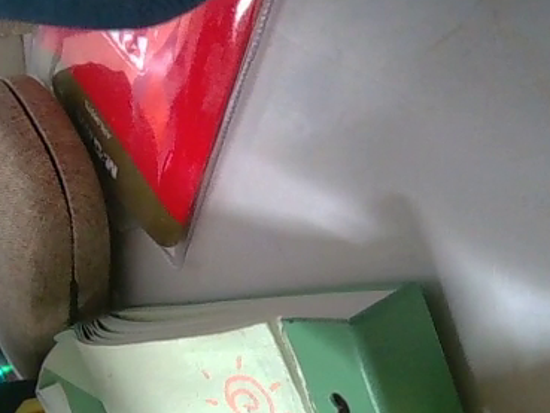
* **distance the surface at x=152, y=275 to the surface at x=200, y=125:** 0.070 m
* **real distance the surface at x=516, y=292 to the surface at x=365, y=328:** 0.023 m
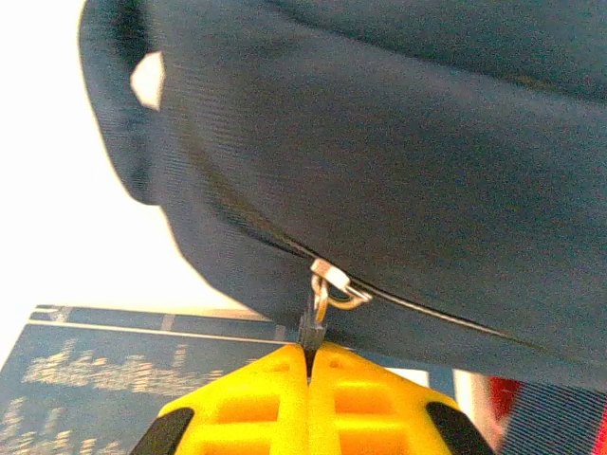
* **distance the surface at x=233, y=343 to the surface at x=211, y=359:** 0.010 m
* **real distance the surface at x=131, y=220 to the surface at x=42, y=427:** 0.098 m
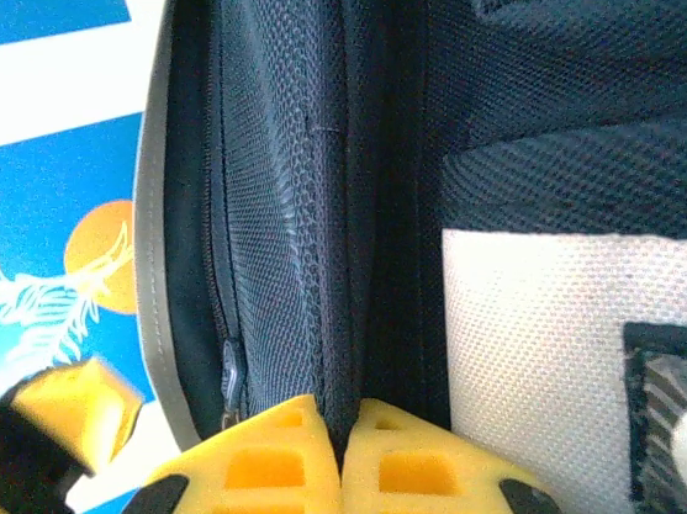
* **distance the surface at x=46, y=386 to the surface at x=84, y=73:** 0.520 m
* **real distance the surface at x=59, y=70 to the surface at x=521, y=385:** 0.702 m
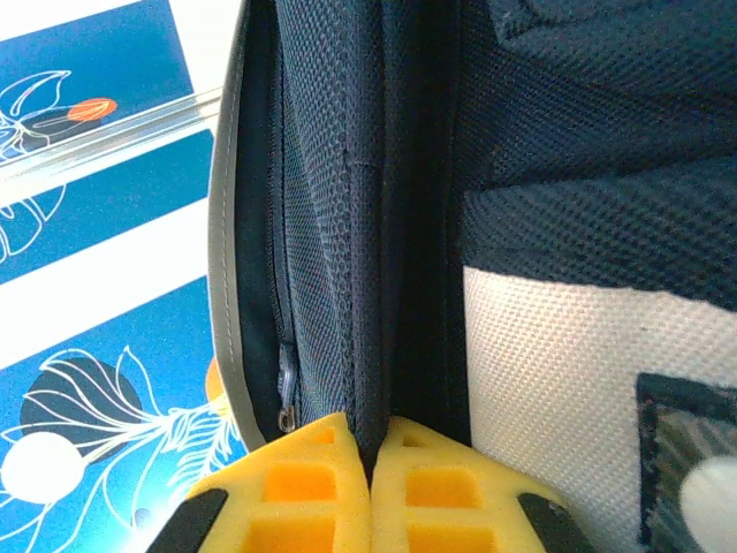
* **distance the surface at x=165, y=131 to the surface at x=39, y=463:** 0.522 m
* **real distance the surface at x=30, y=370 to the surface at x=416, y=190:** 0.767 m
